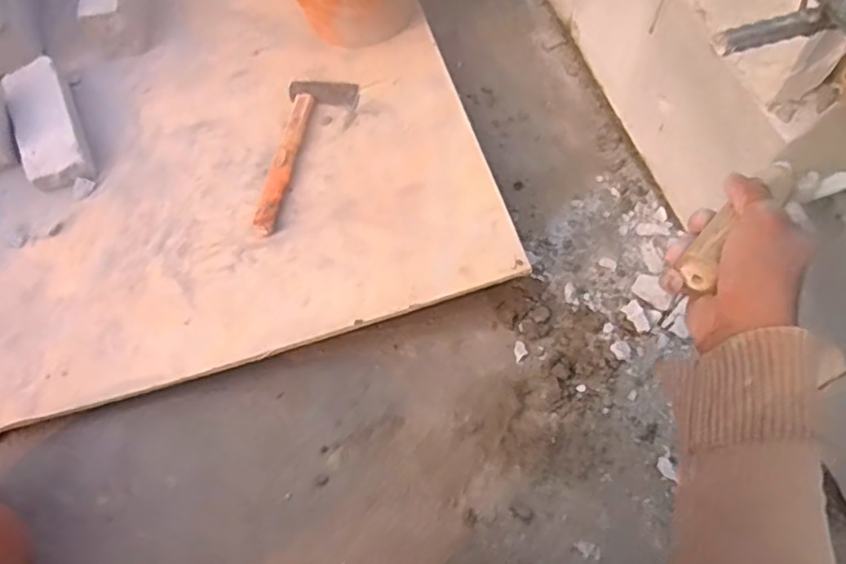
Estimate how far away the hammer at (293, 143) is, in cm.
80.6
